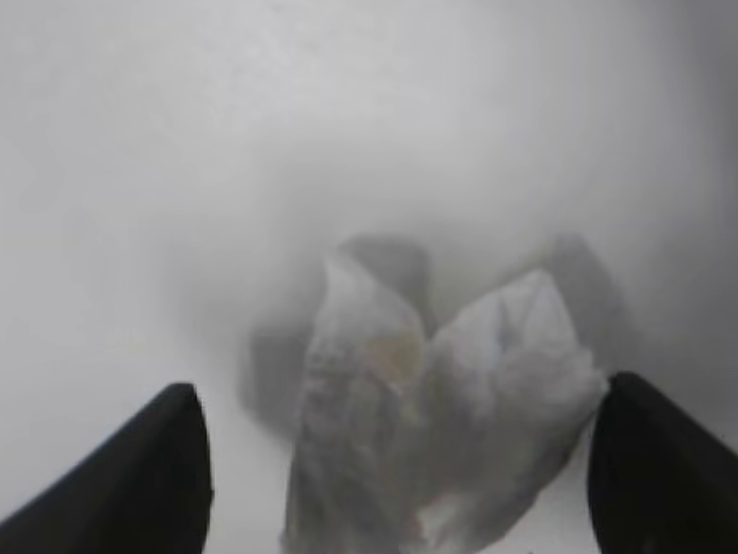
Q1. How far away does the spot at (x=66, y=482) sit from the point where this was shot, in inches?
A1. roughly 4 in

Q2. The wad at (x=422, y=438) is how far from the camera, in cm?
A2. roughly 12 cm

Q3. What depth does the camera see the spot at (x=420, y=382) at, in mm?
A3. roughly 122 mm

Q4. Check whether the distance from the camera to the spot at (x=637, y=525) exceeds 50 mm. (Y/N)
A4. Y

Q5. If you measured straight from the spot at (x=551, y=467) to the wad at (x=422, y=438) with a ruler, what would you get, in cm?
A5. roughly 2 cm

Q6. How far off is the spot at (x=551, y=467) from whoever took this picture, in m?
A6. roughly 0.12 m

